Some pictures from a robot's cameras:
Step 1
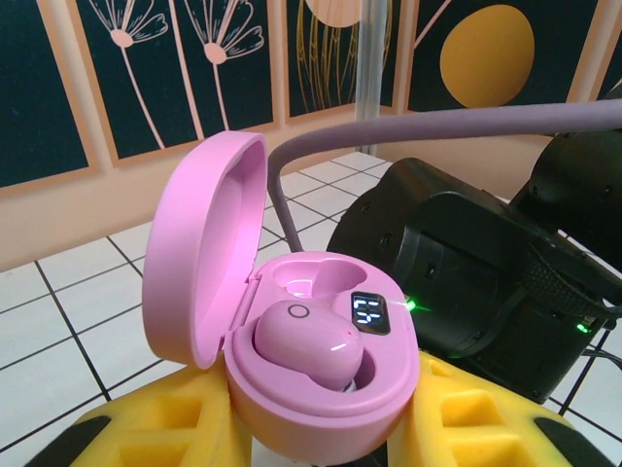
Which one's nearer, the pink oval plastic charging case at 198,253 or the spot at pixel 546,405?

The pink oval plastic charging case at 198,253.

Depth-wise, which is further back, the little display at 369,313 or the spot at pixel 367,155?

The spot at pixel 367,155.

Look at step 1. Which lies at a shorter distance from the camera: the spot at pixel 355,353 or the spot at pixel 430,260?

The spot at pixel 355,353.

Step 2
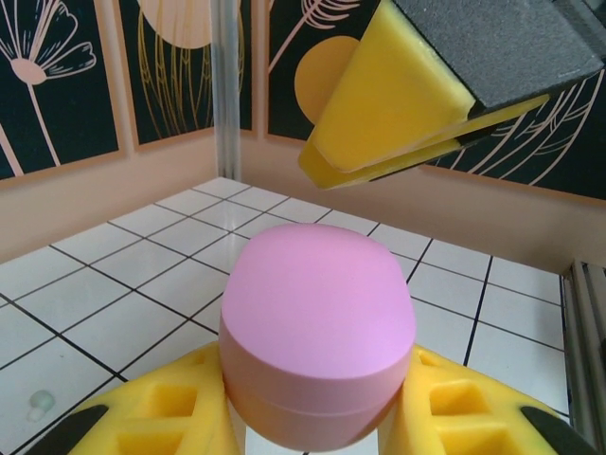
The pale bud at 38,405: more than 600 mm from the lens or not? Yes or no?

No.

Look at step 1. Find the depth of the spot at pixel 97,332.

Around 428 mm.

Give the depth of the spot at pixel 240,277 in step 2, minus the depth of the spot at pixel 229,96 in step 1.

-603 mm.

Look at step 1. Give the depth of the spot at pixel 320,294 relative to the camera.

Around 109 mm.

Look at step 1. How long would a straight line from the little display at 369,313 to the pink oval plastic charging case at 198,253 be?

Around 47 mm.

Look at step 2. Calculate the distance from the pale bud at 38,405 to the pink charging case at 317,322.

Around 383 mm.

